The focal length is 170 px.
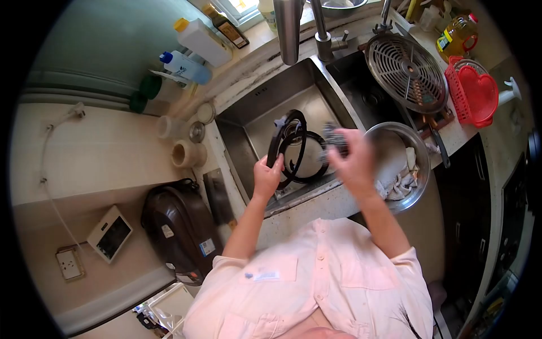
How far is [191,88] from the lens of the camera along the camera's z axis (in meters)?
0.526

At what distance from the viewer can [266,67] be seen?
521mm

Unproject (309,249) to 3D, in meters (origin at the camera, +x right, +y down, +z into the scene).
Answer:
(0.071, 0.155, 0.321)

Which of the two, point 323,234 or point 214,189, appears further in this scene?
point 214,189

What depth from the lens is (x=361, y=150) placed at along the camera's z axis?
10.61 inches

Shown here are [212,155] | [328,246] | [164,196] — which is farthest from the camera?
[212,155]

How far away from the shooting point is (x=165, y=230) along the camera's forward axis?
41.6 centimetres

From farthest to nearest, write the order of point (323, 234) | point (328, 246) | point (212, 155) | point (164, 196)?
point (212, 155), point (164, 196), point (323, 234), point (328, 246)

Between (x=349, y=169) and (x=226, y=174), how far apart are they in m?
0.436

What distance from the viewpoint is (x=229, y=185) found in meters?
0.591

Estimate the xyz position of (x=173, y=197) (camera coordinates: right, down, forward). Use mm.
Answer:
(-315, 78, 470)

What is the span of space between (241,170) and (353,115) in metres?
0.426

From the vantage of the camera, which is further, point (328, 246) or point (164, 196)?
point (164, 196)

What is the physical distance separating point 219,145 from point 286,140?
28.3 centimetres

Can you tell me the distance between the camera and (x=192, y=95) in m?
0.546

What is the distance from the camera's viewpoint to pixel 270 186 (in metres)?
0.375

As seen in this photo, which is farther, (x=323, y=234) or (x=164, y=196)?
(x=164, y=196)

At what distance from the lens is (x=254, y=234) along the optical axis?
386 millimetres

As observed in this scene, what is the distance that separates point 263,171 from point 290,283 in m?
0.232

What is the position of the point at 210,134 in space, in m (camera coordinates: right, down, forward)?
(-0.241, -0.143, 0.606)

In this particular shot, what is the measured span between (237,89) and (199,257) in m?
0.575

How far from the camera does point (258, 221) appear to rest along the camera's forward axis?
38.8 centimetres

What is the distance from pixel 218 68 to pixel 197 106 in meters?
0.182
